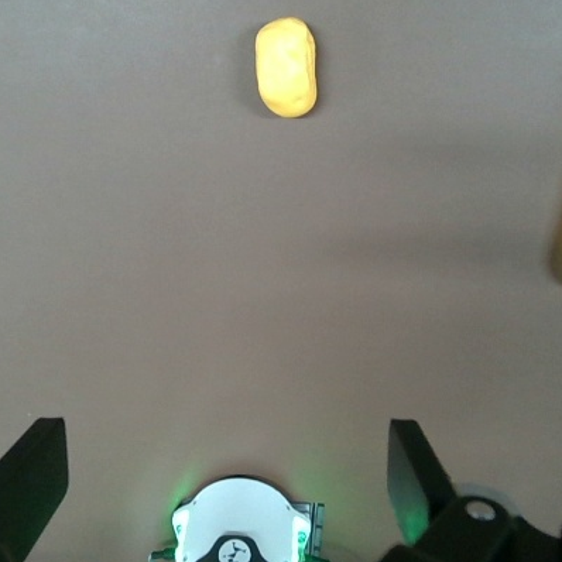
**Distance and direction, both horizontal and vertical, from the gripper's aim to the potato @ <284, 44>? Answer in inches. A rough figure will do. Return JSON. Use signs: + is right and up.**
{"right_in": 1, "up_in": 9}

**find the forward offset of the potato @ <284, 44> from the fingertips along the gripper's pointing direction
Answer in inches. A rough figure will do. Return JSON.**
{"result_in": 14}

